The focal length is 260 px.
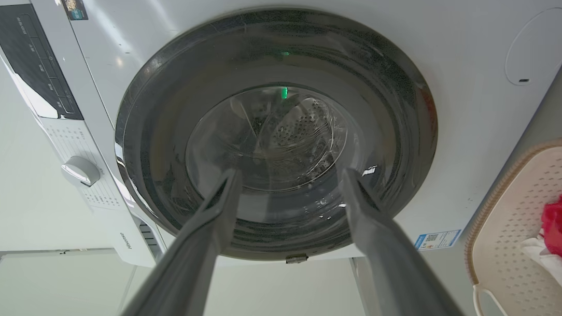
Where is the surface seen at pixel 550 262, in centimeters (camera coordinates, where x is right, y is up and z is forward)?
(41.5, -16.1, 36.4)

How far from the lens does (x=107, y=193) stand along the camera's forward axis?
1.624ft

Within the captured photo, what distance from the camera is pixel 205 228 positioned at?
0.089 metres

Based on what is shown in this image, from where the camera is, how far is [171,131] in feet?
1.207

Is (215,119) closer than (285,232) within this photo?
Yes

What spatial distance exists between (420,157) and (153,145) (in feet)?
1.376

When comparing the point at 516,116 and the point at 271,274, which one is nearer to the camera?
the point at 516,116

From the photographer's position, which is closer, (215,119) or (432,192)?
(215,119)

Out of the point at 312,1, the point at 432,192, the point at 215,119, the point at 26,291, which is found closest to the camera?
the point at 312,1

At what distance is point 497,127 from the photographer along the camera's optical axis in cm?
45.6

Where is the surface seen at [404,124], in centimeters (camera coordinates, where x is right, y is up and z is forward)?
(18.5, 5.1, 38.2)

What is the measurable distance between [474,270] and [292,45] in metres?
0.507

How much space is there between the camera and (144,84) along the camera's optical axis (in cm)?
31.2

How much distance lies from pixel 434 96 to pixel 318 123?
19.3cm

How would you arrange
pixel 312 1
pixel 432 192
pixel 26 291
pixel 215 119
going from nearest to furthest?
pixel 312 1
pixel 215 119
pixel 432 192
pixel 26 291

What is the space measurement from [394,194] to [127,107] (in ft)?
1.492

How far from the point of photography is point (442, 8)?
33.9 centimetres

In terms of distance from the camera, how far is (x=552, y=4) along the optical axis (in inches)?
13.46

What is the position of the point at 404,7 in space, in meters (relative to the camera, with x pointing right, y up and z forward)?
(0.162, 0.199, 0.335)

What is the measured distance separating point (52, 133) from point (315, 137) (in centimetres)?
45.8

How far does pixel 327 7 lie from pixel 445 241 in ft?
2.117

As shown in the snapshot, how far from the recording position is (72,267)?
1.390 meters

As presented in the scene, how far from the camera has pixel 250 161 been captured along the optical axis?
504 mm
